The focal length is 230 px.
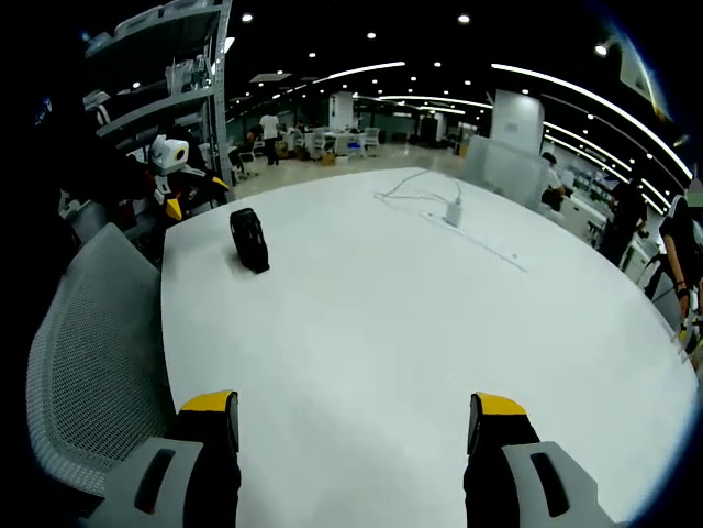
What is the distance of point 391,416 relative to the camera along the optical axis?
177mm

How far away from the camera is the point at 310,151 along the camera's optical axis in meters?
4.309

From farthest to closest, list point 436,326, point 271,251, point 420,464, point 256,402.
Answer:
point 271,251 → point 436,326 → point 256,402 → point 420,464

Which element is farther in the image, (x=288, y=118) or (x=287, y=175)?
(x=288, y=118)

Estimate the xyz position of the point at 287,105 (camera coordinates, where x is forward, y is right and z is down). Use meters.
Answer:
(4.389, -1.675, -4.317)

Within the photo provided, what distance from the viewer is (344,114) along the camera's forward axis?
14.709ft

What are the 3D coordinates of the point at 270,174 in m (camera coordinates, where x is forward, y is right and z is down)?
(3.536, -1.452, -1.816)

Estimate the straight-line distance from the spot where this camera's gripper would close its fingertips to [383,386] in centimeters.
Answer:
8.7

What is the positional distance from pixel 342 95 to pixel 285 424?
5.917 metres

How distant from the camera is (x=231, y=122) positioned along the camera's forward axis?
155.92 inches

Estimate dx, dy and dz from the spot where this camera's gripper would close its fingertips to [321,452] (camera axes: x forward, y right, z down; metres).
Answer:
(0.025, -0.031, 0.079)

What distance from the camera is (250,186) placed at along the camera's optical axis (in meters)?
3.079

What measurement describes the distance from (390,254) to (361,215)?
0.498 feet

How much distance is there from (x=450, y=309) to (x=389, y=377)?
124 millimetres

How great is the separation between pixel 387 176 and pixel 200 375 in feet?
2.412

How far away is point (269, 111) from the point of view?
14.118 feet

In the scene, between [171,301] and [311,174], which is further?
[311,174]

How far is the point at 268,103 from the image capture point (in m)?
4.163

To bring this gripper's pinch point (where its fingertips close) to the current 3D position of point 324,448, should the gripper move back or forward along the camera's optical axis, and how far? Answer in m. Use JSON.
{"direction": "forward", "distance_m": 0.028}

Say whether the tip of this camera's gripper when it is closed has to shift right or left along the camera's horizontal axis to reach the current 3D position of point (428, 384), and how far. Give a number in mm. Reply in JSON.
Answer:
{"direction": "right", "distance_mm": 67}

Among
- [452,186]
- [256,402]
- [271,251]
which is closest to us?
[256,402]

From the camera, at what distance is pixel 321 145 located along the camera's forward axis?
4179mm

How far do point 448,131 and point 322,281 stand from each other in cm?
582.9

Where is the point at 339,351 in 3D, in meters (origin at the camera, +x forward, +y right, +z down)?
(0.230, -0.015, 0.073)

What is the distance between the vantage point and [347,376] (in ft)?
0.683

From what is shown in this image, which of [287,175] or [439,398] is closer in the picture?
[439,398]

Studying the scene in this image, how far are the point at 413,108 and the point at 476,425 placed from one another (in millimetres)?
6258
